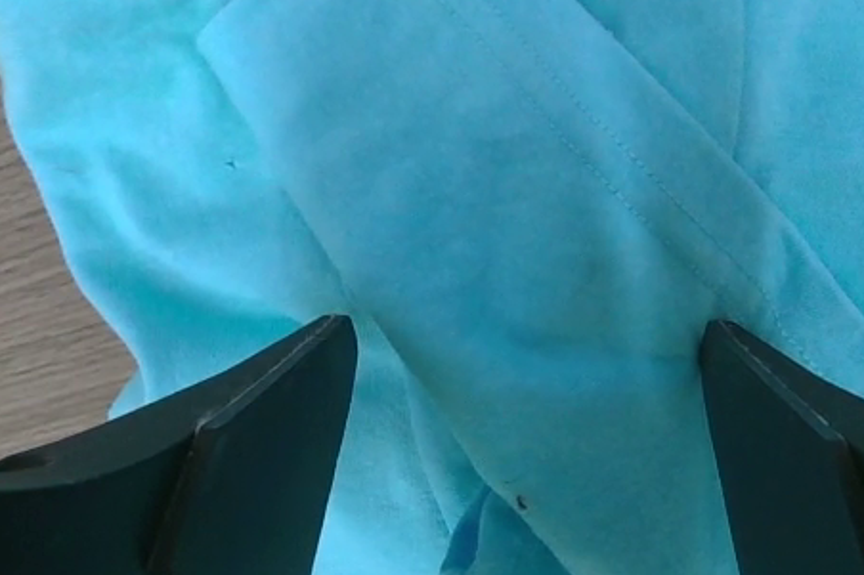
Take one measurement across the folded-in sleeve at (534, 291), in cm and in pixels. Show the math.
Physical size ≈ 7.3 cm
Edge pixels: (423, 383), (716, 144)
Size in the image = sqrt((716 - 423)^2 + (383 - 144)^2) = 378 px
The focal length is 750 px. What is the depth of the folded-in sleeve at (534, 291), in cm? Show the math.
Depth = focal length * physical size / size in the image = 750 * 7.3 / 378 = 14.5 cm
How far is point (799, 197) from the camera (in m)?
0.139
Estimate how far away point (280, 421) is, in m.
0.110
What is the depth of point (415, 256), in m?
0.147
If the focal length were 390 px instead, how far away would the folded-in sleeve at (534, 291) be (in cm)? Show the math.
Depth = focal length * physical size / size in the image = 390 * 7.3 / 378 = 7.5 cm
